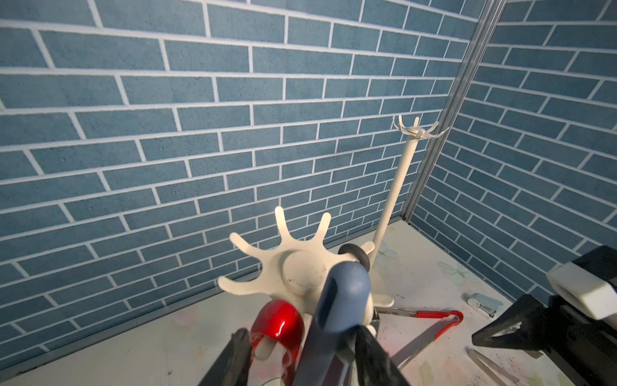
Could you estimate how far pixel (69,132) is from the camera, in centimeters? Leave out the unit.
29.6
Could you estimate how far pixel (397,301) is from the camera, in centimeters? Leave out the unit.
57.5
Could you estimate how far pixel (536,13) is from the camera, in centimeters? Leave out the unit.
50.4
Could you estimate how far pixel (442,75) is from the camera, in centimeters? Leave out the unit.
60.8
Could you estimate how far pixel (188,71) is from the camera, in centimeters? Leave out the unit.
32.3
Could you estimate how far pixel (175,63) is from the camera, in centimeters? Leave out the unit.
31.1
